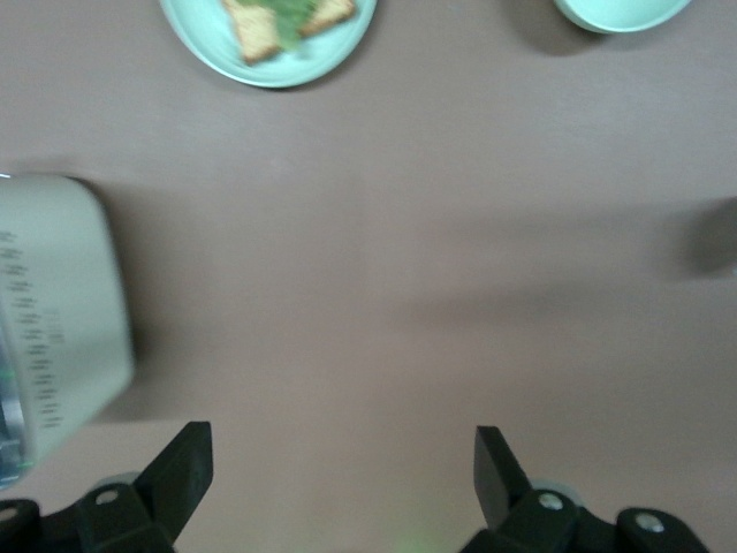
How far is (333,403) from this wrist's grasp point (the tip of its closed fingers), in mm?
375

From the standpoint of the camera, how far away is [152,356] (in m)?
0.516

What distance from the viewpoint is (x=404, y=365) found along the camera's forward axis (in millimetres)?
515

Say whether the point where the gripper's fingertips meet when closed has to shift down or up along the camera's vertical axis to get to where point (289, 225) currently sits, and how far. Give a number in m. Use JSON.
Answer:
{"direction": "up", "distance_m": 0.122}

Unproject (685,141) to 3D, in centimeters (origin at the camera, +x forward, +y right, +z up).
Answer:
(45.2, 32.0, 14.3)

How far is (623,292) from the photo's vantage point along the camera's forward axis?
491mm

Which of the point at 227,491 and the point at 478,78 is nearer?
the point at 478,78

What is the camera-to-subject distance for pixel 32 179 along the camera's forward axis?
0.409m

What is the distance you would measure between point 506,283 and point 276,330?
0.261m

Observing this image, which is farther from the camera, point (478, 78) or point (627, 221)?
point (627, 221)

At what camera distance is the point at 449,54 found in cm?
43.4

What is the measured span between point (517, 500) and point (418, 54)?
0.425 metres

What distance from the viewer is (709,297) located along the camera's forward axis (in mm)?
492

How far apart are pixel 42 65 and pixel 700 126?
0.663 m

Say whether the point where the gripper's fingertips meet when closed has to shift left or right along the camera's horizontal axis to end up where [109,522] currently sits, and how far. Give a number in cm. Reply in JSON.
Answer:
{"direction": "left", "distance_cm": 4.6}

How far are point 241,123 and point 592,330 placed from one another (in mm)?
442

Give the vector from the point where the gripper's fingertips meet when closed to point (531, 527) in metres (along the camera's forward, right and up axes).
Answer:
(-0.068, 0.045, 0.009)

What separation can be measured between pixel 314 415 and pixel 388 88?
0.373 metres

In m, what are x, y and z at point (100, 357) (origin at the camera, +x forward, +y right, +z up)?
(0.437, -0.268, -0.075)

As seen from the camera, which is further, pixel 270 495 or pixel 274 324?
pixel 270 495

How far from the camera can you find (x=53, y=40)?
0.434 m

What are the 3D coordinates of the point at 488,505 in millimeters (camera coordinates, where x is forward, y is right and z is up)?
(133, 35, -67)

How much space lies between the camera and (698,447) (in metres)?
0.539

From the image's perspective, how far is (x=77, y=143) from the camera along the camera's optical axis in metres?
0.458

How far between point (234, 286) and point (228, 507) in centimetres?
29.5
